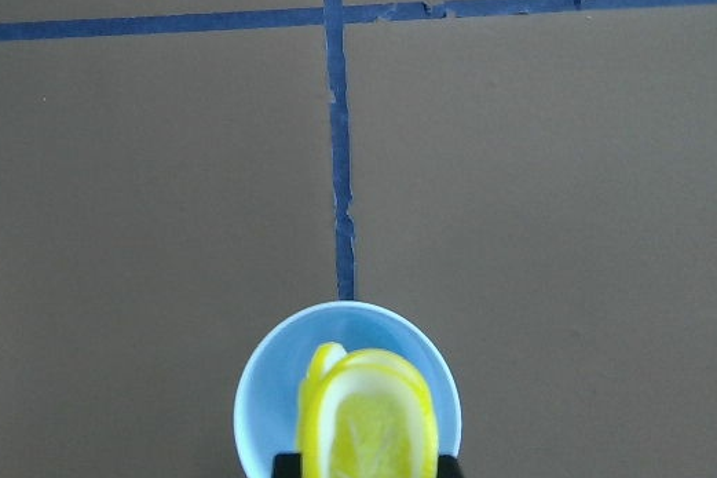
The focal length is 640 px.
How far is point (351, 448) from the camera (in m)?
0.142
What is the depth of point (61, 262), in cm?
31.5
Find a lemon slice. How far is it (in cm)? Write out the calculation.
Location: (369, 427)
Edge pixels: (304, 417), (434, 417)
Size in pixels = 434 − 304 = 130 px
True size ≈ 3.0 cm
Depth = focal length × true size ÷ size in pixels = 640 × 3.0 ÷ 130 = 14.8 cm
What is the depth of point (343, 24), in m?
0.335
